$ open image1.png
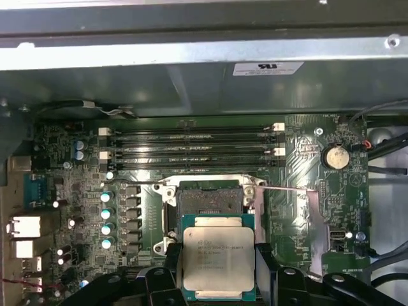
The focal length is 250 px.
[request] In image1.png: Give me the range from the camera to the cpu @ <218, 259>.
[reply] The cpu @ <218, 259> sits 0.151 m from the camera.
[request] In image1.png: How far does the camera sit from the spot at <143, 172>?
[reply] Relative to the camera, the spot at <143, 172> sits at a depth of 0.228 m.
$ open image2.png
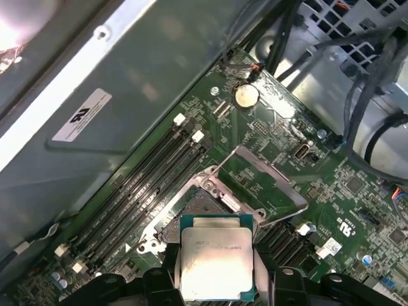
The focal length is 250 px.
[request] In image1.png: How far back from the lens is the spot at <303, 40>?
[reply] The camera sees the spot at <303, 40> at a depth of 0.079 m.
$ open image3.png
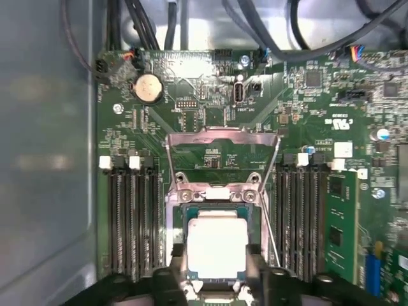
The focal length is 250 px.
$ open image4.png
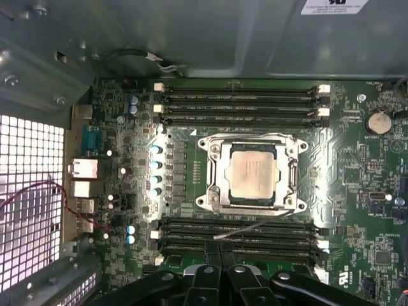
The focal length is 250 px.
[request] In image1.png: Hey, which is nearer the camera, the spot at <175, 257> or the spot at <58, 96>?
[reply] Measured from the camera, the closer of the spot at <175, 257> and the spot at <58, 96> is the spot at <175, 257>.
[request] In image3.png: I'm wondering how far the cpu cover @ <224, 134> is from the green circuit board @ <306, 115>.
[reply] distance from the green circuit board @ <306, 115> to the cpu cover @ <224, 134> is roughly 0.063 m
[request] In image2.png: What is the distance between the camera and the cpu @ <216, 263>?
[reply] The depth of the cpu @ <216, 263> is 0.149 m.
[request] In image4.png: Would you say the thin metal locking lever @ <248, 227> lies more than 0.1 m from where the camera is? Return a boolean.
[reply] True
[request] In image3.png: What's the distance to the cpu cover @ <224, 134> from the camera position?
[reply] By my estimate, the cpu cover @ <224, 134> is 0.188 m from the camera.
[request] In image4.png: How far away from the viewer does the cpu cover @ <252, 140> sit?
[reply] Along the camera's viewing axis, the cpu cover @ <252, 140> is 0.238 m out.
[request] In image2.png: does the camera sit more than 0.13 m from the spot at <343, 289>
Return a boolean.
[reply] False
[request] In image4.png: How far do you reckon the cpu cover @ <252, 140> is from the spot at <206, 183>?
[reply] A string stretched from the cpu cover @ <252, 140> to the spot at <206, 183> would measure 0.059 m.
